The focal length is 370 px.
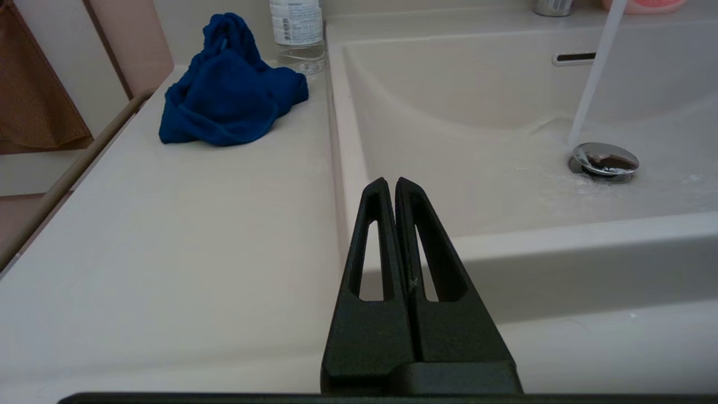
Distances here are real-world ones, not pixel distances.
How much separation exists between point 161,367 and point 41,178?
608 mm

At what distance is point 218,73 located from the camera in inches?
13.39

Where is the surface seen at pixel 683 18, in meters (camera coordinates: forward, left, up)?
(0.450, -0.396, 0.231)

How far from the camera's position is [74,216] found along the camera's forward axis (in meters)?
0.28

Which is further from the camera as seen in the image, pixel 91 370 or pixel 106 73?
pixel 106 73

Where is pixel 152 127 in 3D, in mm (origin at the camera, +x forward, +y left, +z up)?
(375, 214, 81)

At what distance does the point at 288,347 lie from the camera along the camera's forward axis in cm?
19.4

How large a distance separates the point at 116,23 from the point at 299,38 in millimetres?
255

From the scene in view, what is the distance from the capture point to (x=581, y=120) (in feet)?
1.53

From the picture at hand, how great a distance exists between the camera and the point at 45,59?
0.49 meters

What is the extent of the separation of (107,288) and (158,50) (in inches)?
16.57

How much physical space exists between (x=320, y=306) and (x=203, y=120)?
21.5 cm

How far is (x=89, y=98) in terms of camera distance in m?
0.54

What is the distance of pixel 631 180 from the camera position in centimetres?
40.3

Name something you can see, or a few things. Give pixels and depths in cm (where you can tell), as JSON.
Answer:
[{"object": "drain plug", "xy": [605, 160], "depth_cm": 41.2}, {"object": "crumpled dark blue towel", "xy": [227, 92], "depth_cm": 34.6}, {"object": "clear plastic bottle", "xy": [297, 28]}, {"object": "cream counter", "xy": [169, 224], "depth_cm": 26.8}, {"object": "sink basin", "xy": [477, 113], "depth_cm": 46.4}]

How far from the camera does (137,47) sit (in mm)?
514

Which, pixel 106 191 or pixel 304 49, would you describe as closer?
pixel 106 191

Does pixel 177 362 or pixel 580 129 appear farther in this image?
pixel 580 129
